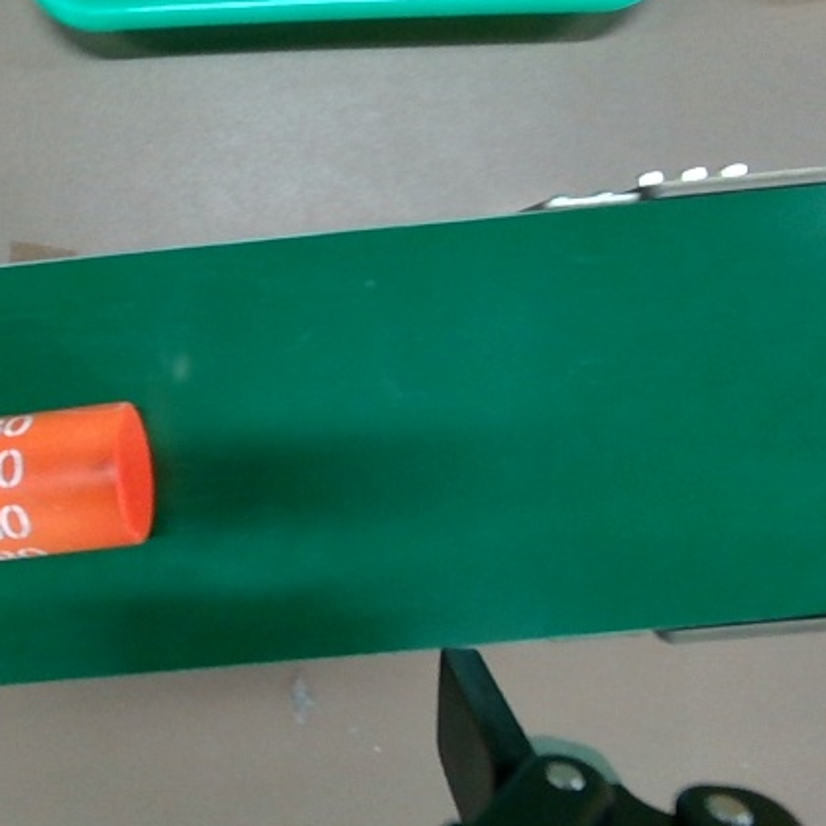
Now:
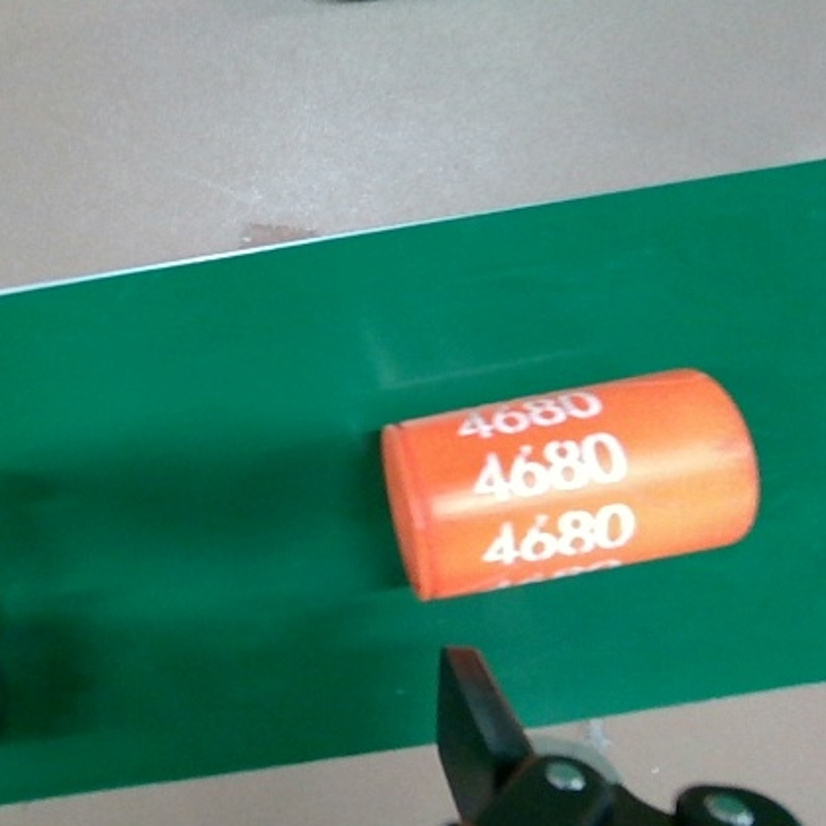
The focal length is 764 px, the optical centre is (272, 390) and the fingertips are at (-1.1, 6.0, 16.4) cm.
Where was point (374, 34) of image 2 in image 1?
[128, 88]
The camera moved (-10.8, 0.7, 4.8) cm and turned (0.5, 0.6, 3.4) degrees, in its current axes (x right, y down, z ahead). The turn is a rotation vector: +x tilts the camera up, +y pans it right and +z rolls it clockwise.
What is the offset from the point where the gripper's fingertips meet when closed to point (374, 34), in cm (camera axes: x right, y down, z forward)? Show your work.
In image 1: (128, 88)
Lens distortion: small
With the camera's turn undone = (128, 88) rotated by (-0.5, -0.6, -3.4) degrees = (103, 104)
Shift in x = 103 − 374 = -271 px
Pixels from centre = 103 − 272 = -169 px
Depth = (focal length × move right − pixels from centre × move ahead) ÷ shift = (764 × (-10.8) − (-169) × 4.8) ÷ (-271) = (-8251.2 − (-811.2)) ÷ (-271) = -7440 ÷ (-271) = 27.5 cm
Right of the camera = (x − centre x) × depth ÷ focal length = (374 − 272) × 27.5 ÷ 764 = 3.7 cm
Down from the camera = (y − centre y) × depth ÷ focal length = (34 − 390) × 27.5 ÷ 764 = -12.8 cm
From the fingertips = (right, down, depth) − fingertips = (3.7, -12.8, 27.5) − (-1.1, 6.0, 16.4) = (4.8, -18.8, 11.1) cm
Would closing now pinch that exact spot? no
